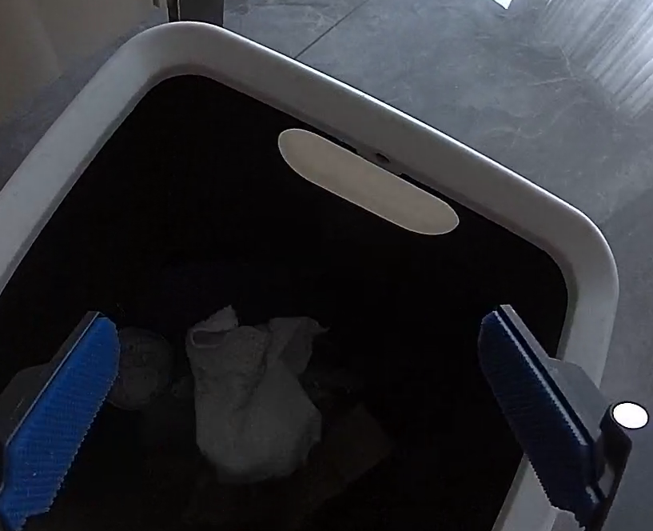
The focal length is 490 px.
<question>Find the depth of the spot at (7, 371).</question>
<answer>5.5 in</answer>
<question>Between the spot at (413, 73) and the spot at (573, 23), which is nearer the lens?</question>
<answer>The spot at (413, 73)</answer>
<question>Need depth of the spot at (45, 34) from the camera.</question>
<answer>8.7 in</answer>
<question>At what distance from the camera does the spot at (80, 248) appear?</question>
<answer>6.2 in</answer>
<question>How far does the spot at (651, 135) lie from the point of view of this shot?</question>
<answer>21.8 in</answer>
